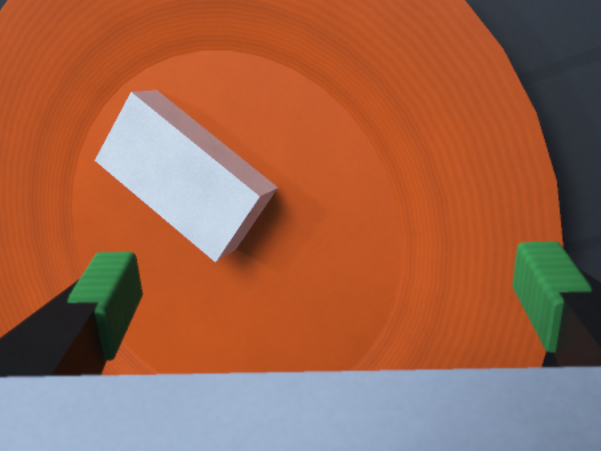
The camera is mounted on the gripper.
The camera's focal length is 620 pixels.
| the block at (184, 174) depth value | 9 in |
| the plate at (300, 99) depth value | 9 in |
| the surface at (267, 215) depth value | 10 in |
